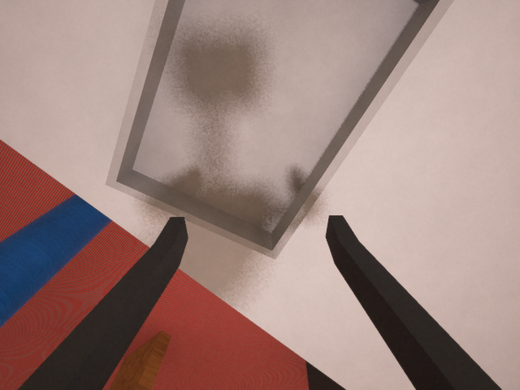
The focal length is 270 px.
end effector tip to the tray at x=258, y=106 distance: 124 millimetres.
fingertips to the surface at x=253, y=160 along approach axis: 114 millimetres.
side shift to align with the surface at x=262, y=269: 5 millimetres right.
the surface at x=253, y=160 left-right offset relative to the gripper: 3 millimetres left.
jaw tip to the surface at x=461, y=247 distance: 257 millimetres.
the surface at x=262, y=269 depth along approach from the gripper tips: 102 millimetres.
